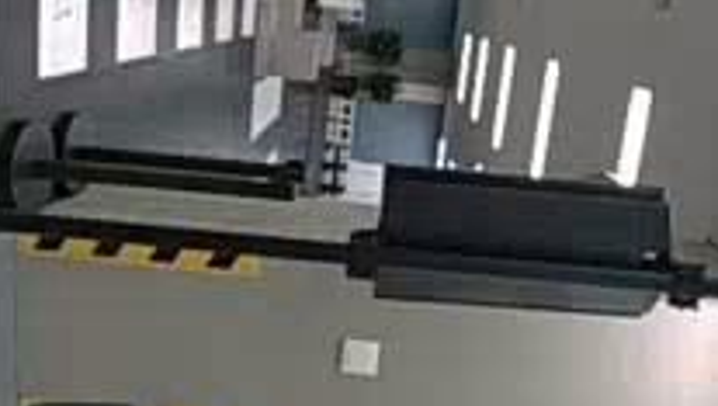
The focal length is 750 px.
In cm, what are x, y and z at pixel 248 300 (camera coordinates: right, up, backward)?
(-36.3, -32.2, -254.8)

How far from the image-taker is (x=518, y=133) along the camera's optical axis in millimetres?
7467

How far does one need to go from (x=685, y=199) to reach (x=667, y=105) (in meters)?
0.623

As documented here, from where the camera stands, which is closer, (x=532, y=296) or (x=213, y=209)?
(x=532, y=296)

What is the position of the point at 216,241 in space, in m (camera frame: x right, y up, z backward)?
(-0.320, -0.086, -1.750)

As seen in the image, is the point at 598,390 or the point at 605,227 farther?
the point at 598,390

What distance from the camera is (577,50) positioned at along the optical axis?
5.868 meters

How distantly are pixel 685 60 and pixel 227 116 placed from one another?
10.570ft

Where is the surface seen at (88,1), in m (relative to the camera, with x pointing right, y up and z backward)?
(-1.003, 0.755, -2.868)

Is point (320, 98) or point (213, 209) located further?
point (320, 98)

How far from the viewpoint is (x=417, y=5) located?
32.227 ft

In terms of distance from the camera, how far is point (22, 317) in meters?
2.574

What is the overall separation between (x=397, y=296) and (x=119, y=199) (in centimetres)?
138.5

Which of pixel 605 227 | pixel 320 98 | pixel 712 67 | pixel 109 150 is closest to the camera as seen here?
pixel 605 227

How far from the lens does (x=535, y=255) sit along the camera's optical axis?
1759mm

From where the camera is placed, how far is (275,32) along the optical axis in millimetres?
6883

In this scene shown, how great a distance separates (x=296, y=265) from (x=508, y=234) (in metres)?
0.950

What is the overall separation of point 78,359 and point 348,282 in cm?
94.2

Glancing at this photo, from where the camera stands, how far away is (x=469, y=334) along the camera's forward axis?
2562 mm

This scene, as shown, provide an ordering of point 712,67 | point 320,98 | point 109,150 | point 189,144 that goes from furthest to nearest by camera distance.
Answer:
1. point 320,98
2. point 189,144
3. point 712,67
4. point 109,150

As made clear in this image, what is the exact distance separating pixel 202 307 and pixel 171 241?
851 mm

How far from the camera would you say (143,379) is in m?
2.616

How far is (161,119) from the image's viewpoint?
398.3 centimetres
